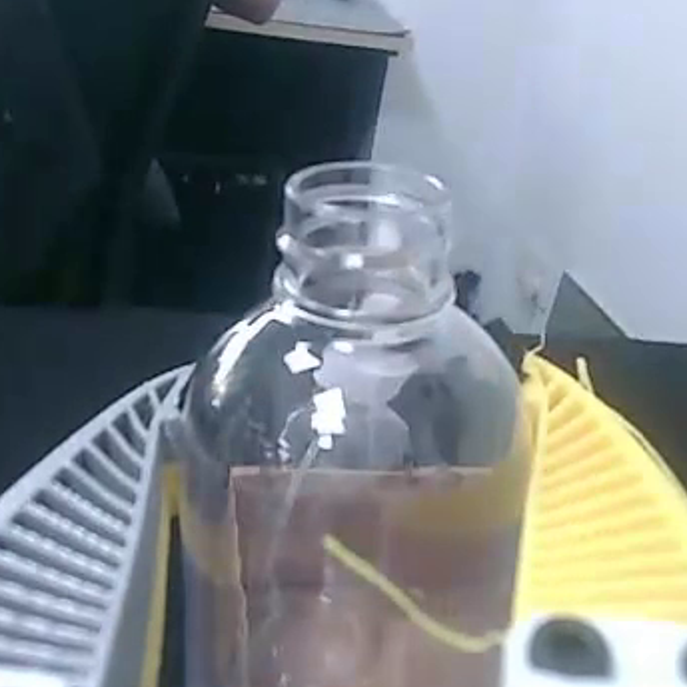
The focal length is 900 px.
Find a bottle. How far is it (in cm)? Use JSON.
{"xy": [352, 432], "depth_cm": 10.5}
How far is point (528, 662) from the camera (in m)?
0.07
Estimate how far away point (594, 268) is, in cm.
139.2
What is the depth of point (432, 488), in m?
0.10
